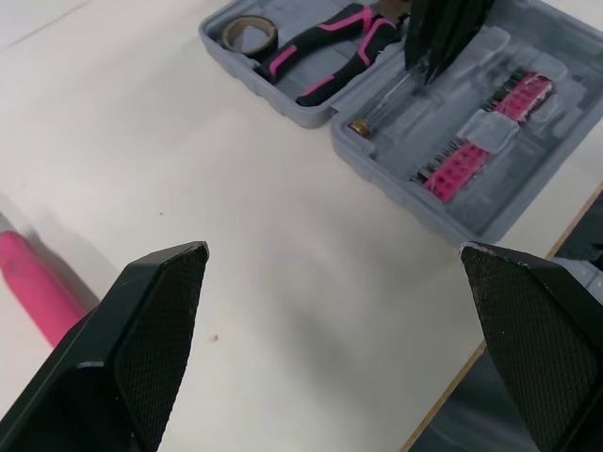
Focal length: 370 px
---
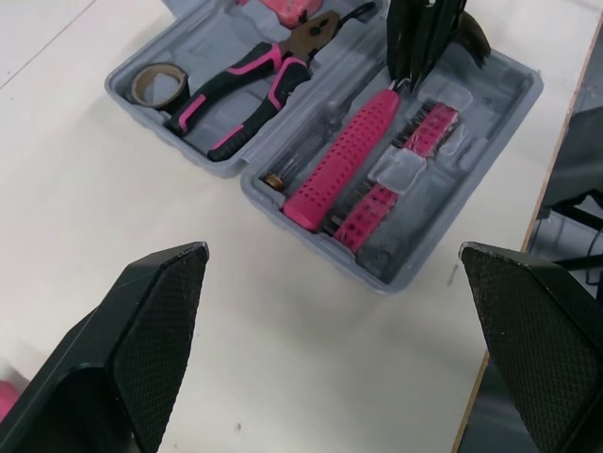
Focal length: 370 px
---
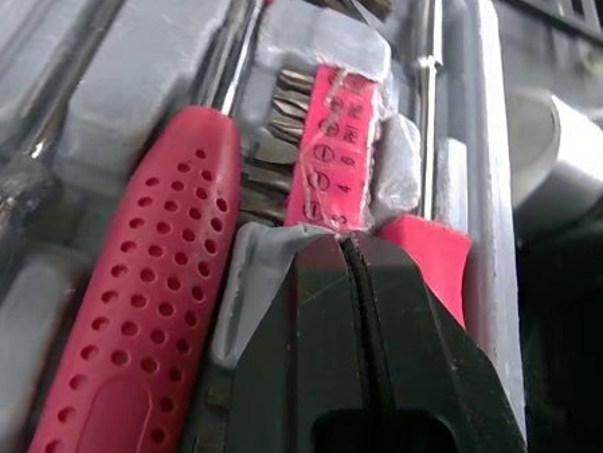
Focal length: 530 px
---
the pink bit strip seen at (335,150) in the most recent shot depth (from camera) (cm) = 12.0
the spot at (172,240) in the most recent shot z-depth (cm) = 9.2
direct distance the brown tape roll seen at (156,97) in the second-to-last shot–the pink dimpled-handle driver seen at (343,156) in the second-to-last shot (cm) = 14.4
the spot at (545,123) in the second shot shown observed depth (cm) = 26.9
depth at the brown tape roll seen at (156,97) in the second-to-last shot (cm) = 26.6
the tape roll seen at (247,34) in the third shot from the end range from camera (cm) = 27.7
